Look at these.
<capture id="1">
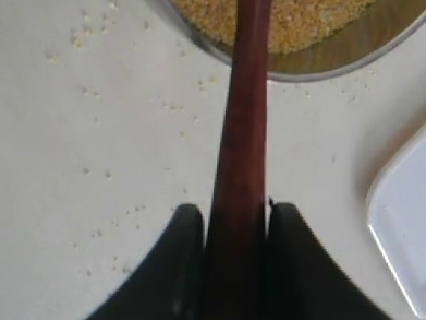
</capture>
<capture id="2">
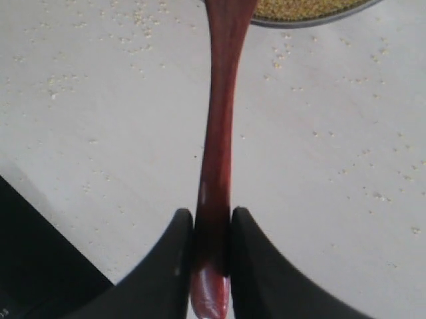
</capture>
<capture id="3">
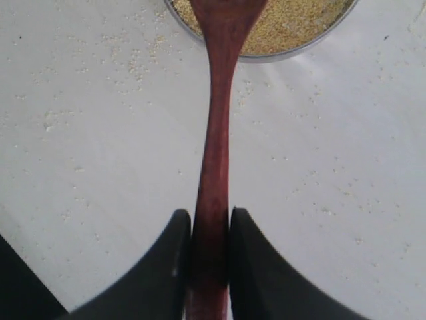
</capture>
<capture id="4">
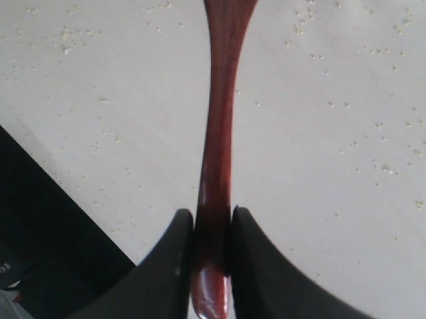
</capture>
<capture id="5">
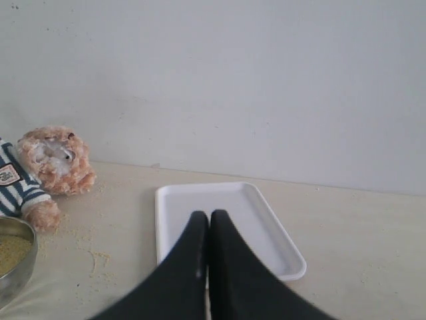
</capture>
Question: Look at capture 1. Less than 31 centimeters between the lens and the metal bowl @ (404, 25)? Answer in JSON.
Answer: {"value": true}

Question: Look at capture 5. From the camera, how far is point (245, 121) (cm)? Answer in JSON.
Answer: {"value_cm": 65.6}

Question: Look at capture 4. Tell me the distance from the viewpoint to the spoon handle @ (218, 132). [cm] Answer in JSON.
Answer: {"value_cm": 11.4}

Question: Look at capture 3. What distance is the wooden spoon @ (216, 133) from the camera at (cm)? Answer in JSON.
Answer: {"value_cm": 10.9}

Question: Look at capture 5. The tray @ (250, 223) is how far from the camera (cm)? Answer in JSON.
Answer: {"value_cm": 54.6}

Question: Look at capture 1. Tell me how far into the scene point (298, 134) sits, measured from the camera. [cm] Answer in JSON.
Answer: {"value_cm": 26.8}

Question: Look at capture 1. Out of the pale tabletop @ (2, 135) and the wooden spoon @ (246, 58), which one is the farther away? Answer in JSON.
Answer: {"value": "pale tabletop"}

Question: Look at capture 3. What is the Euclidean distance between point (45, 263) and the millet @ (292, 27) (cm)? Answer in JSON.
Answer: {"value_cm": 28.5}

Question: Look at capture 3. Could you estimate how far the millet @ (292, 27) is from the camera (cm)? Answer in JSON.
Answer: {"value_cm": 22.4}

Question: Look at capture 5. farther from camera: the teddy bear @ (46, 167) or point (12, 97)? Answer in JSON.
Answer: {"value": "point (12, 97)"}

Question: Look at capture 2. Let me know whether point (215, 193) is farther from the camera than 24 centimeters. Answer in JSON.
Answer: {"value": false}

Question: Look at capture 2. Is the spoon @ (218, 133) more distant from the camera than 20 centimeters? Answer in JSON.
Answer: {"value": false}

